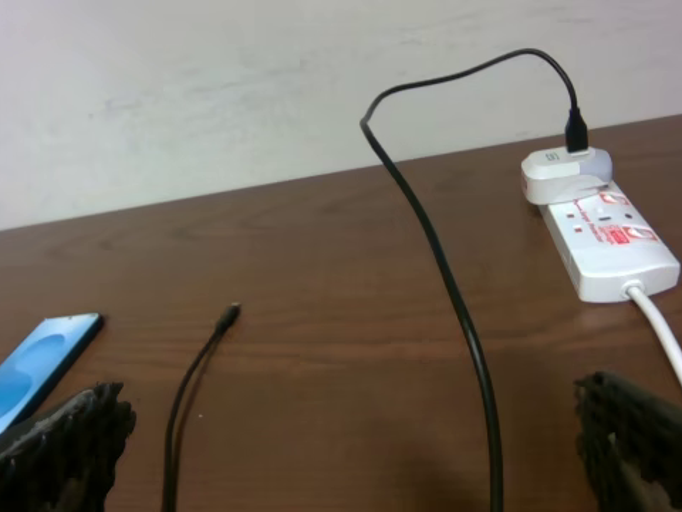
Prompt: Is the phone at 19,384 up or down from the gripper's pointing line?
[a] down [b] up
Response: a

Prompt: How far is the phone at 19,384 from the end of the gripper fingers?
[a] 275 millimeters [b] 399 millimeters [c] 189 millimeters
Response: b

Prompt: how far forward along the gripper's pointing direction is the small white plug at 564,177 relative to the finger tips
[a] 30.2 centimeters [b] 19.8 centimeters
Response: a

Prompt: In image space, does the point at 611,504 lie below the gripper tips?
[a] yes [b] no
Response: a

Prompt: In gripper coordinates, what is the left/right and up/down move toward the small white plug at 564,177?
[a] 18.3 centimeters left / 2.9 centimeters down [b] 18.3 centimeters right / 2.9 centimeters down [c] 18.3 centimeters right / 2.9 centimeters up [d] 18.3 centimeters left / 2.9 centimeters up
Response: b

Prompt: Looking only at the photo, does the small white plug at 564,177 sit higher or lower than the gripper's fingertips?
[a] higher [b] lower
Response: a

